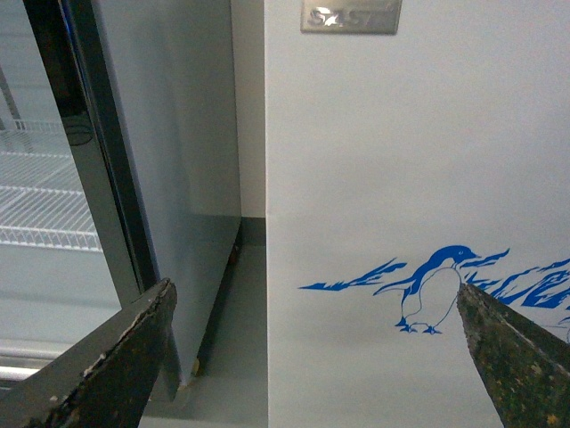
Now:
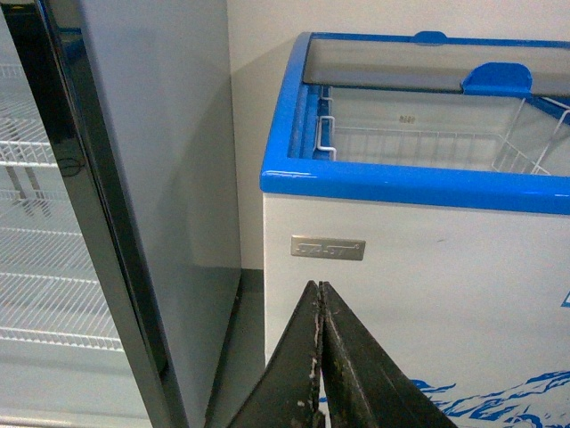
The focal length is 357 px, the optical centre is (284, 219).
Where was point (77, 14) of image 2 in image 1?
out of view
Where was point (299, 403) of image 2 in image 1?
on the gripper
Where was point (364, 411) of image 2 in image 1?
on the gripper
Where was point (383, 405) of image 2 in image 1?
on the gripper
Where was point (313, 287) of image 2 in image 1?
on the gripper
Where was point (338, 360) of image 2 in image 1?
on the gripper
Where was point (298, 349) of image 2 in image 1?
on the gripper
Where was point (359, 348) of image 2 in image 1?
on the gripper
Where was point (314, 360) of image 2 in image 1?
on the gripper
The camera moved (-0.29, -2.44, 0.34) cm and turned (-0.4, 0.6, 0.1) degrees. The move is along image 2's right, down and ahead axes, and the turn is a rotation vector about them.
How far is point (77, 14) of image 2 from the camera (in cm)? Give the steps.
Match in image 1: out of view, so can't triangulate
Estimated depth ≈ 27.2 cm
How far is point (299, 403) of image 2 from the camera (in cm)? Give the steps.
Match in image 1: it moves with the camera, so can't triangulate
Estimated depth ≈ 6.0 cm
